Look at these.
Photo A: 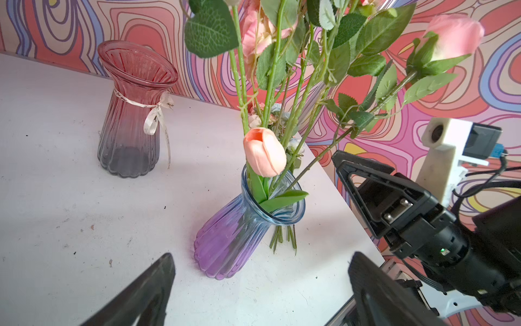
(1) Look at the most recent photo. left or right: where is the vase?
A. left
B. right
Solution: A
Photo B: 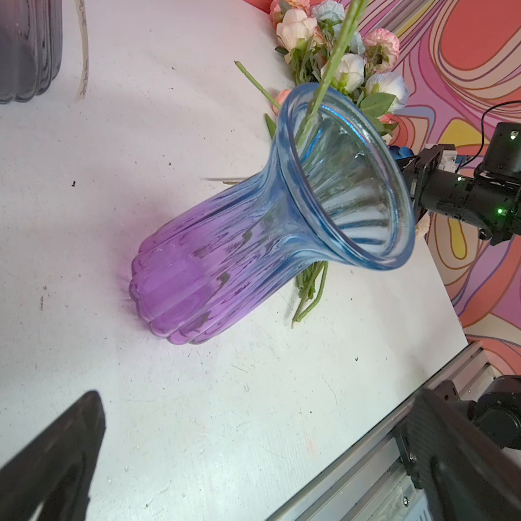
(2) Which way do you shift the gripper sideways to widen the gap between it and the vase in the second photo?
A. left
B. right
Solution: A
